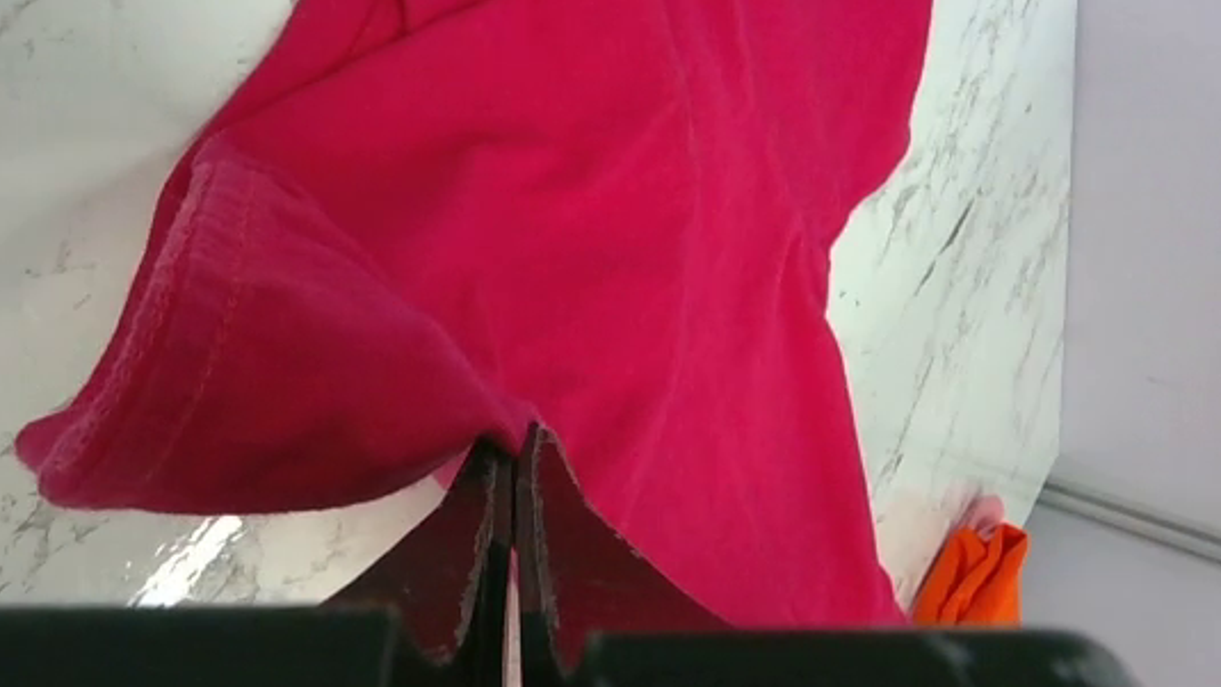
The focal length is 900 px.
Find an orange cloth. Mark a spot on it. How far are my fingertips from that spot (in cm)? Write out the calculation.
Where the fingertips would meet: pixel (514, 452), depth: about 14.9 cm
Orange cloth: pixel (971, 589), depth: about 68.2 cm
Forward = object depth - fingertip depth = 68.2 - 14.9 = 53.3 cm
Right of the fingertips: about 34.5 cm
Down from the fingertips: about 17.3 cm
Straight-line distance = sqrt(forward^2 + right^2 + down^2) = sqrt(53.3^2 + 34.5^2 + 17.3^2) = 65.8 cm
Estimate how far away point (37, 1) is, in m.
0.165
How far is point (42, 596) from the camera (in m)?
0.194
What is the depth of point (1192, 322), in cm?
74.1
